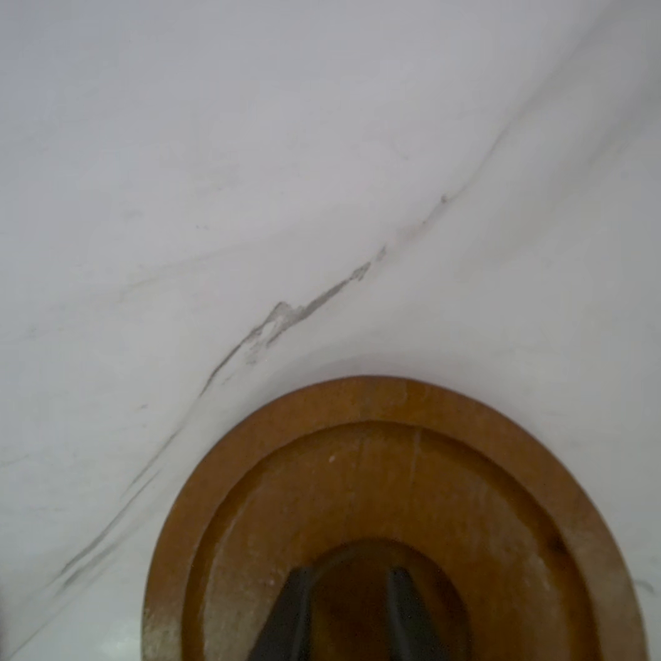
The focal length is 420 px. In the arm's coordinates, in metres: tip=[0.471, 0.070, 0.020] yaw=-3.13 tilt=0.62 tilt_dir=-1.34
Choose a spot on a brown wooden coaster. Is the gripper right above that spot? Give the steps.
Brown wooden coaster: pixel (397, 482)
Going straight down, the gripper lands at: (348, 600)
Gap right in the image: about 0.011 m
Gap up in the image: about 0.025 m
Image right, in the arm's axes = (cos(yaw), sin(yaw)) = (cos(-3.13), sin(-3.13)) = (-1.000, -0.012)
Image up, in the arm's axes = (-sin(yaw), cos(yaw)) = (0.012, -1.000)
Move = gap right * image right + gap up * image up = 0.011 * (-1.000, -0.012) + 0.025 * (0.012, -1.000) = (-0.011, -0.025) m
Goal = tip + move = (0.471, 0.070) + (-0.011, -0.025) = (0.460, 0.045) m
Distance to move = sqrt((-0.011)^2 + (-0.025)^2) = 0.027 m
Lined up (within 0.02 m)? 0.027 >= 0.02, so no
